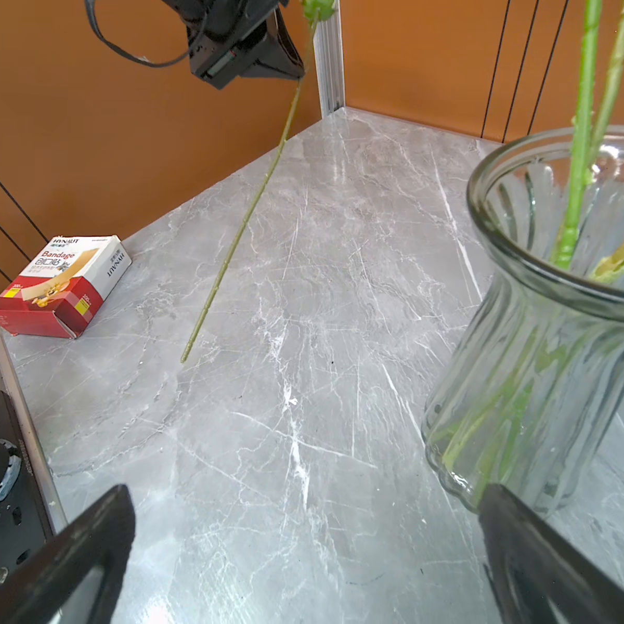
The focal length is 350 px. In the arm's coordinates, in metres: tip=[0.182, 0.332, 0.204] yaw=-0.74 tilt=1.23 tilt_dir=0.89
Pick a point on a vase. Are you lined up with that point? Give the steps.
Vase: at (558, 336)
Where the gripper would land if it went straight down: (353, 594)
Gap right in the picture ≈ 0.097 m
Gap up in the picture ≈ 0.054 m
Picture right, in the arm's axes = (cos(yaw), sin(yaw)) = (cos(-0.74), sin(-0.74)) = (0.738, -0.674)
Picture up, in the arm's axes = (-sin(yaw), cos(yaw)) = (0.674, 0.738)
Move = gap right × picture right + gap up × picture up = 0.097 × (0.738, -0.674) + 0.054 × (0.674, 0.738) = (0.108, -0.026) m
New position = tip + move = (0.182, 0.332) + (0.108, -0.026) = (0.290, 0.306) m
Distance to move = √(0.108² + (-0.026)²) = 0.111 m
Lined up (within 0.02 m)? 0.111 ≥ 0.02, so no
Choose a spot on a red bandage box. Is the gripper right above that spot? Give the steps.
Red bandage box: at (52, 300)
Where the gripper would land if it went straight down: (353, 594)
Gap right in the picture ≈ -0.322 m
Gap up in the picture ≈ 0.261 m
Picture right, in the arm's axes = (cos(yaw), sin(yaw)) = (cos(-0.74), sin(-0.74)) = (0.738, -0.674)
Picture up, in the arm's axes = (-sin(yaw), cos(yaw)) = (0.674, 0.738)
Move = gap right × picture right + gap up × picture up = -0.322 × (0.738, -0.674) + 0.261 × (0.674, 0.738) = (-0.062, 0.410) m
New position = tip + move = (0.182, 0.332) + (-0.062, 0.410) = (0.120, 0.742) m
Distance to move = √((-0.062)² + 0.410²) = 0.415 m
Lined up (within 0.02 m)? 0.415 ≥ 0.02, so no
